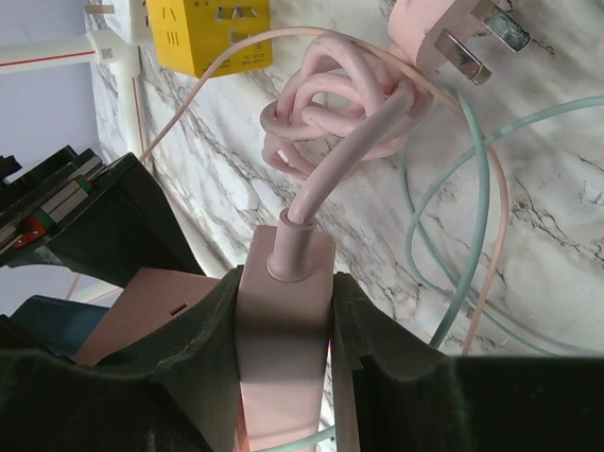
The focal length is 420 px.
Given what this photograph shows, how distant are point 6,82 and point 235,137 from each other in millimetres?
496

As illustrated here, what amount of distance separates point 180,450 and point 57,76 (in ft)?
2.537

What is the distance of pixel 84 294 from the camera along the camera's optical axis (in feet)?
2.187

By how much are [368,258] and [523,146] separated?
0.438 ft

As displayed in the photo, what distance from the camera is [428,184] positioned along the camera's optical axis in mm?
224

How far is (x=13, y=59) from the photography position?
409 millimetres

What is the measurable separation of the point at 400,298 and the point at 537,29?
174 mm

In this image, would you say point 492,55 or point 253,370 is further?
point 492,55

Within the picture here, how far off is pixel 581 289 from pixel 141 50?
18.96 inches

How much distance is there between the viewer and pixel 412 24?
136mm

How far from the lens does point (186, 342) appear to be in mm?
85

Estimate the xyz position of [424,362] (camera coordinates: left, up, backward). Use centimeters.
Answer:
(-2.1, -2.4, -7.1)

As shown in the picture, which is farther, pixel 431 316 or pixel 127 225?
pixel 431 316

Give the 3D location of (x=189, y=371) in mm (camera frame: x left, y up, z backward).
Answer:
(20, -26, -73)

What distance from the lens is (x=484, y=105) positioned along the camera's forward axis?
0.600ft

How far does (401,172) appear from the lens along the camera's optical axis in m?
0.235

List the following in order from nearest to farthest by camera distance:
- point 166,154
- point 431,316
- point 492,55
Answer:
1. point 492,55
2. point 431,316
3. point 166,154

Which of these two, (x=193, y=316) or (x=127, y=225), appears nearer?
(x=193, y=316)

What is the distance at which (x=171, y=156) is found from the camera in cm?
52.2

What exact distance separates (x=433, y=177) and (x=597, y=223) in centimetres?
7.9

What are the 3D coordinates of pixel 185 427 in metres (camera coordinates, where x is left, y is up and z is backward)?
(0.020, -0.034, -0.070)

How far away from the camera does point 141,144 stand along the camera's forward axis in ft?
1.825

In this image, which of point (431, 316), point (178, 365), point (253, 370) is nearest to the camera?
point (178, 365)
